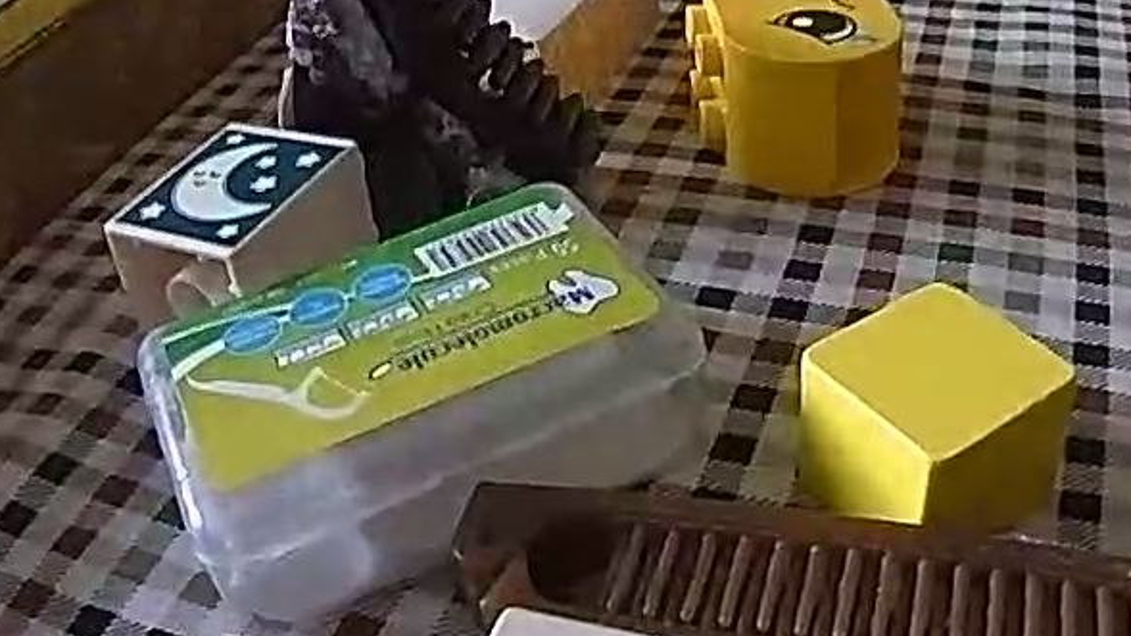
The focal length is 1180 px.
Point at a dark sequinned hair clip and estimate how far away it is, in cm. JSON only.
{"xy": [421, 62], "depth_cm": 21.3}
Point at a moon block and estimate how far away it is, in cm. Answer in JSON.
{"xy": [233, 210], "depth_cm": 18.6}
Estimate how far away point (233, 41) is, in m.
0.306
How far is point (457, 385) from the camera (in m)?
0.159
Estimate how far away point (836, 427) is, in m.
0.161
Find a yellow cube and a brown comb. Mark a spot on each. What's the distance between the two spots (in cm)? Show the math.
Yellow cube: at (936, 402), depth ≈ 15.3 cm
Brown comb: at (853, 600), depth ≈ 13.9 cm
Gap across the image ≈ 2.6 cm
Depth gap = 15.3 - 13.9 = 1.4 cm
Total distance = sqrt(gap across the image^2 + depth gap^2) = sqrt(2.6^2 + 1.4^2) = 3.0 cm
